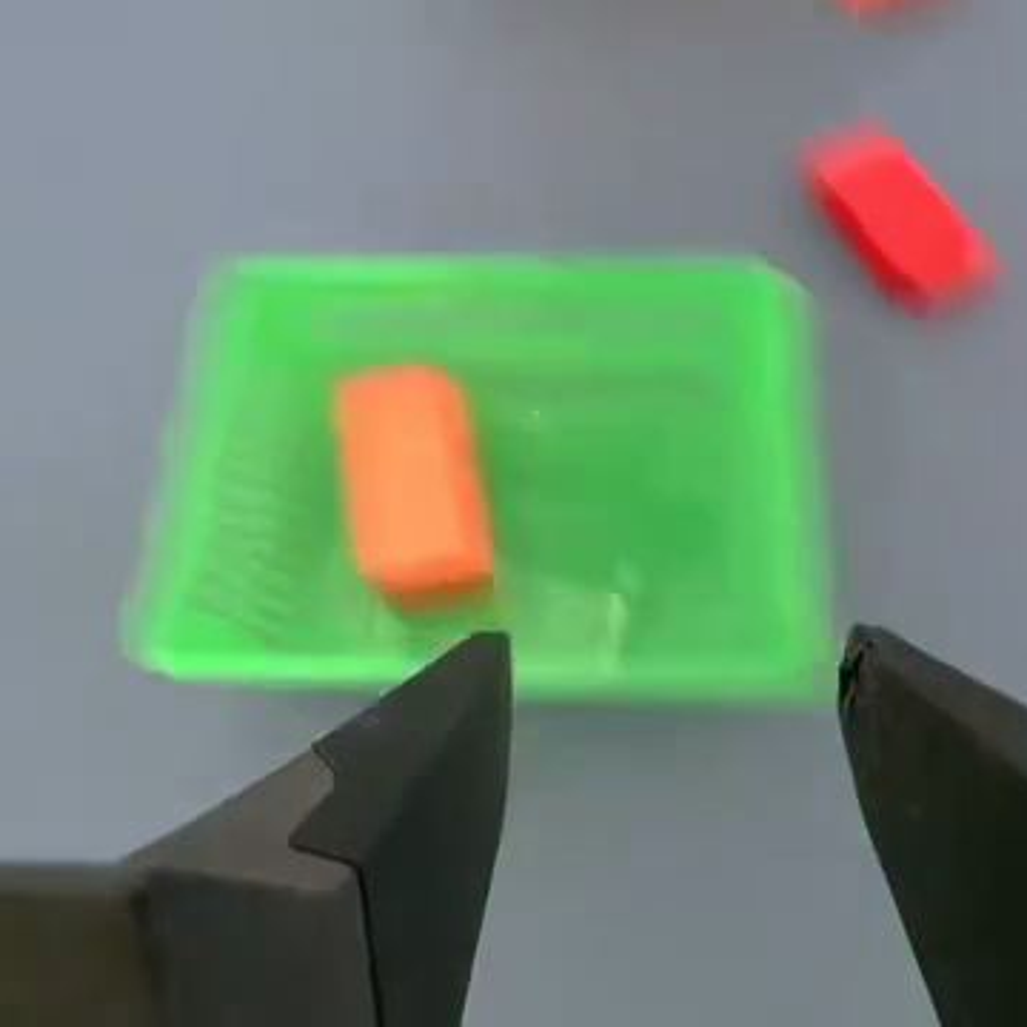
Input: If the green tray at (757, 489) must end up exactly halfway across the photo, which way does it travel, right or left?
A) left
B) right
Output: A
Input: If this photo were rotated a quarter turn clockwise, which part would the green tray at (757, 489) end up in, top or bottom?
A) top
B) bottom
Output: B
